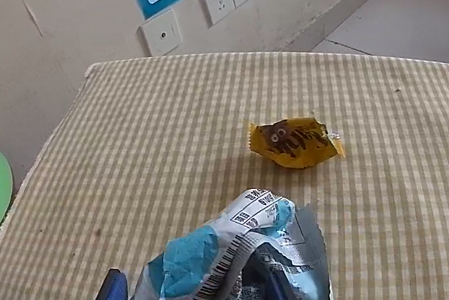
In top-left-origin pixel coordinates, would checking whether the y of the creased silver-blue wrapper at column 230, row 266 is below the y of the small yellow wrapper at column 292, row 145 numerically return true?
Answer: no
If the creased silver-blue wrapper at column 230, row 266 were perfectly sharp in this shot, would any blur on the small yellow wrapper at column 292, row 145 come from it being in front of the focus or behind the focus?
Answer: behind the focus
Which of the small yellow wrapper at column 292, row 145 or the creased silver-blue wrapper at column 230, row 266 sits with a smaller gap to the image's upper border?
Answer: the small yellow wrapper
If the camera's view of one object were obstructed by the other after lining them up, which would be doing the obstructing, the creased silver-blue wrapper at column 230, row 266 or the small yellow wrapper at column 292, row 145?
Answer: the creased silver-blue wrapper
